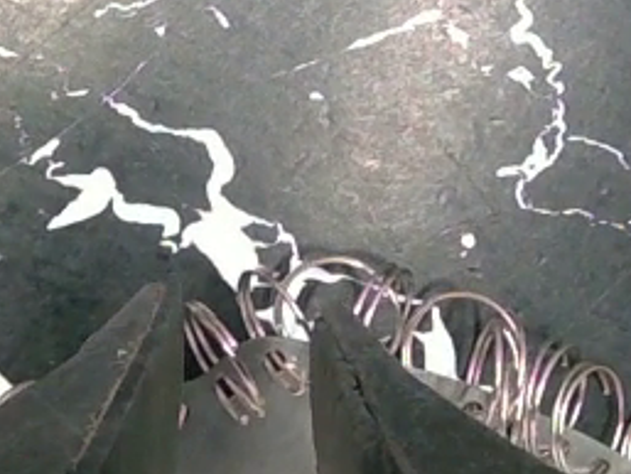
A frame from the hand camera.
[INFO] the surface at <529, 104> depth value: 179 millimeters
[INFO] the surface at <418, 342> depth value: 181 millimeters
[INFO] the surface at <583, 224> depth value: 185 millimeters
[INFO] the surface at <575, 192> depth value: 184 millimeters
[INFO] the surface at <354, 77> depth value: 171 millimeters
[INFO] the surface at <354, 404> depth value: 99 millimeters
